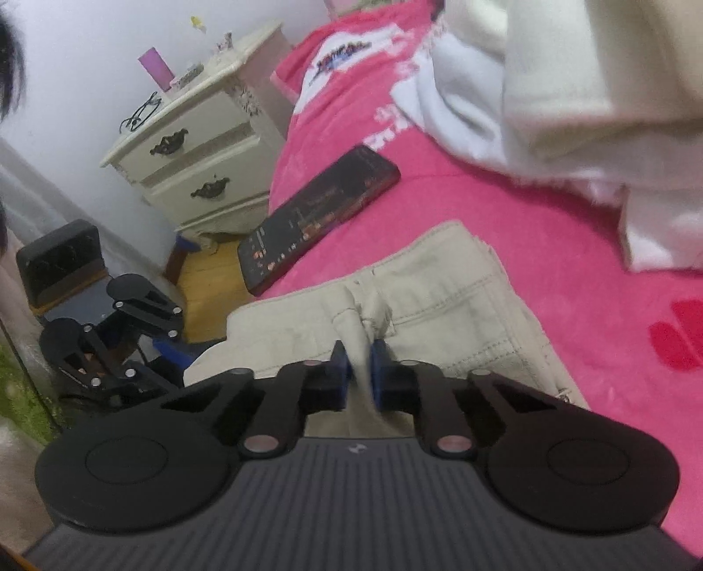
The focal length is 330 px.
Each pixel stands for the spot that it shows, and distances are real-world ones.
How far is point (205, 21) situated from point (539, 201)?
1.167m

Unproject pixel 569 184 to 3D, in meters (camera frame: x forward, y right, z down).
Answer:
(0.197, 0.156, -0.066)

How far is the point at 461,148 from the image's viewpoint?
0.811ft

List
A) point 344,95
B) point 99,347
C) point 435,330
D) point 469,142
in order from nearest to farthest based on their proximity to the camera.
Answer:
1. point 435,330
2. point 99,347
3. point 469,142
4. point 344,95

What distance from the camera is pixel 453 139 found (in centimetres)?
25.3

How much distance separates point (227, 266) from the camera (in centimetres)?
119.3

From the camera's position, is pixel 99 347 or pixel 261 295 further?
pixel 261 295

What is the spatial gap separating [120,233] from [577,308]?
1.388 metres

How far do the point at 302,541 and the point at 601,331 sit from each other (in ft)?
0.633

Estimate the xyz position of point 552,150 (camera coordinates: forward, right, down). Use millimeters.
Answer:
(180, 132, -83)

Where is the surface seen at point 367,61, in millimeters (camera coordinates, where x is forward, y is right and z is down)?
(450, 18, -342)

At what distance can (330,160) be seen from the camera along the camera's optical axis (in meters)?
0.345

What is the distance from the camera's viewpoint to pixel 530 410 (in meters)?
0.068

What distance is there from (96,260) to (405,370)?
0.294 metres

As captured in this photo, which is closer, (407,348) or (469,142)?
(407,348)

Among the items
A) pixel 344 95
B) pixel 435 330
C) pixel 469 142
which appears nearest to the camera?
pixel 435 330

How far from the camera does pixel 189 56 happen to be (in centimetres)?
88.2

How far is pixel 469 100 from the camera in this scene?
0.239 m

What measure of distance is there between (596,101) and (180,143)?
94.1cm

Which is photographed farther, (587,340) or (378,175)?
(378,175)

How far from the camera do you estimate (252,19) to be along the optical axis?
79.1 cm

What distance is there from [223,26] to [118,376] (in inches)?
44.63

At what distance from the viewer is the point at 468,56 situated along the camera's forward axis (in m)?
0.222
